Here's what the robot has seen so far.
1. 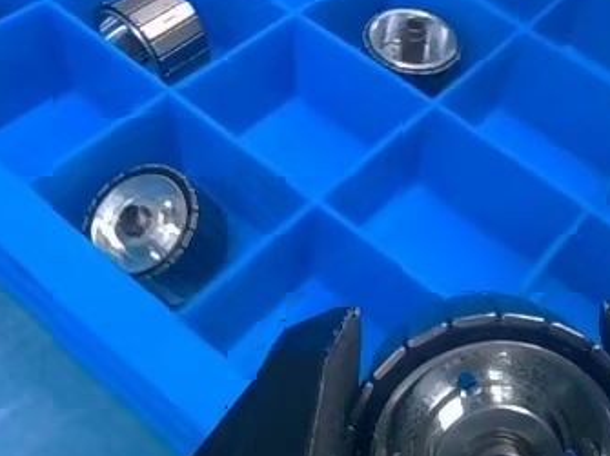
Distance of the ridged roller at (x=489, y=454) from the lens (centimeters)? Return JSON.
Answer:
{"result_cm": 7.6}
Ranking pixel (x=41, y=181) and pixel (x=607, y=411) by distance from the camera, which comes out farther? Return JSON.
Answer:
{"result": "pixel (x=41, y=181)"}
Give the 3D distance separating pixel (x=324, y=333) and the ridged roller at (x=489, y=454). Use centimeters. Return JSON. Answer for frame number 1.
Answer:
{"result_cm": 2.4}
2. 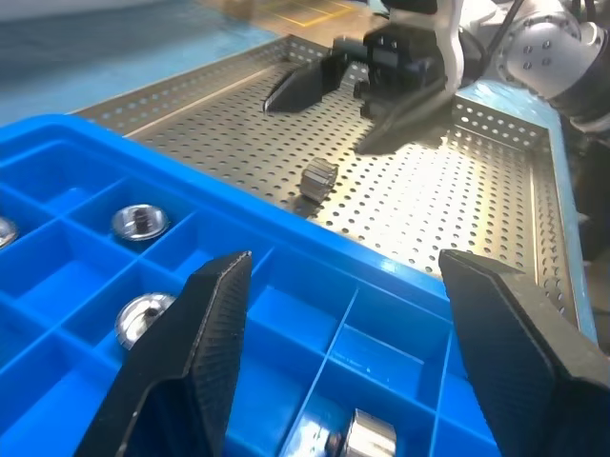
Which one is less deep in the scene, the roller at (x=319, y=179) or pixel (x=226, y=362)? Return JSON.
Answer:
{"result": "pixel (x=226, y=362)"}
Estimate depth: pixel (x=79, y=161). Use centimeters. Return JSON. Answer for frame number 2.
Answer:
{"result_cm": 25.0}
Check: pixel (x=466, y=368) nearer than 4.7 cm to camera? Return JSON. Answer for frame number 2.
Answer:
{"result": false}
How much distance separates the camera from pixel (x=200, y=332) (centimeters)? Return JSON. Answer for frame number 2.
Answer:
{"result_cm": 6.6}
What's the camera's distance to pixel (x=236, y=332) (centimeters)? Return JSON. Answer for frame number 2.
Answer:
{"result_cm": 8.5}
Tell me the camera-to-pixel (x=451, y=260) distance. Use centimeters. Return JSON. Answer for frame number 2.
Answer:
{"result_cm": 9.8}
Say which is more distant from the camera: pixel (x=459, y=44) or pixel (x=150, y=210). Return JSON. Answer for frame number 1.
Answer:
{"result": "pixel (x=459, y=44)"}
